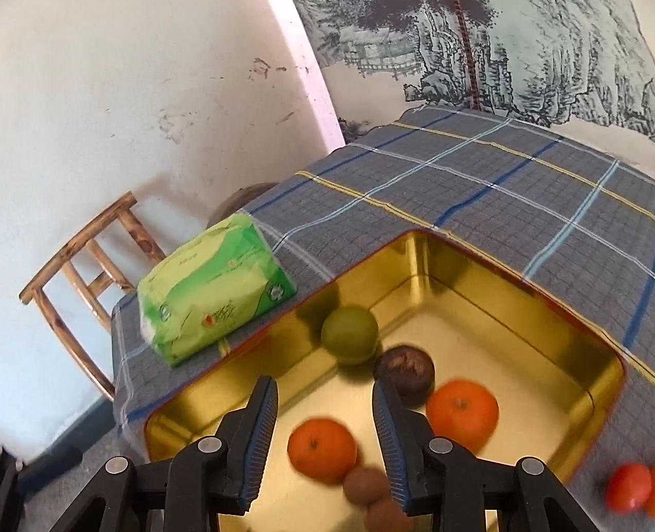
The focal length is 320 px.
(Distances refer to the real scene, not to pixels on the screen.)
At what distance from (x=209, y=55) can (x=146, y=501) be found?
1.001 m

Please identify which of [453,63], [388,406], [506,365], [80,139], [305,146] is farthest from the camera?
[305,146]

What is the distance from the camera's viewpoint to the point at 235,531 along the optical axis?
5.46 inches

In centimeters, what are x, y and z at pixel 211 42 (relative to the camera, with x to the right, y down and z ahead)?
(-32.6, -66.3, 71.3)

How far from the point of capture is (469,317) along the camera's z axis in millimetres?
210

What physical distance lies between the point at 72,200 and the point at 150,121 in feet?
1.010

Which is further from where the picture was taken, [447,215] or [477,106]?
[477,106]

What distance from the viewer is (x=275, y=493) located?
156 millimetres

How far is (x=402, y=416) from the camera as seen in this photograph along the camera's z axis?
87 mm

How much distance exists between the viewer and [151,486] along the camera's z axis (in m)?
0.056

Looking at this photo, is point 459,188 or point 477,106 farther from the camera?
point 477,106

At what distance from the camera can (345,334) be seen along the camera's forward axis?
0.196m

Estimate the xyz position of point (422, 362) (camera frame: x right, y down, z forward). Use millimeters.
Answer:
(56, 55, 174)

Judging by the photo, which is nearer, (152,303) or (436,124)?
(152,303)

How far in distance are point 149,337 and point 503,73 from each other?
74.4 centimetres

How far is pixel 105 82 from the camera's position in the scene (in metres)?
0.588

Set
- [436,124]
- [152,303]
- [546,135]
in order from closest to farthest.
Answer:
[152,303] < [546,135] < [436,124]

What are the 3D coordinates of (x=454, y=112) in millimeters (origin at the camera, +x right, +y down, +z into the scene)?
(244, -304, 532)

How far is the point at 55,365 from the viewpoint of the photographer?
77.4 centimetres

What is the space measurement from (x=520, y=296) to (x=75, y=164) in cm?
96.7

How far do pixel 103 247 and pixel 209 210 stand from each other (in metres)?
0.348

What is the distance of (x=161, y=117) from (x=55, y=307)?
0.648 m

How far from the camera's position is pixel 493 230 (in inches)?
10.60
